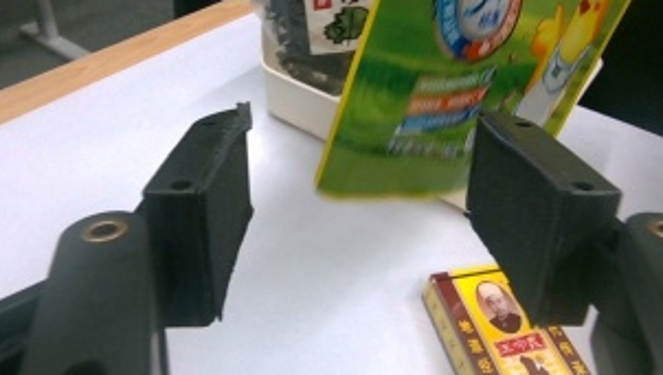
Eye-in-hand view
### Is the distance from the camera to the pouch at (492, 47) smaller than the distance from the camera to the point at (93, 119)? (Y/N)
Y.

### Is the distance from the camera to the point at (519, 231) smaller than the distance from the camera to the point at (130, 292)? (Y/N)
N.

### Is the distance from the camera to the point at (97, 251) smaller than the distance from the camera to the point at (25, 84)? (Y/N)
Y.

### Is the distance from the camera to the point at (119, 51) smaller than the distance from the camera to the point at (124, 283)? (Y/N)
N.

### Now find how far the pouch at (492, 47) is from the point at (97, 251). Measure in millimetres.
148 millimetres

### Please give distance of the point at (93, 119) from the point at (124, 283). Measure in millimetres.
Somewhere around 360 millimetres.

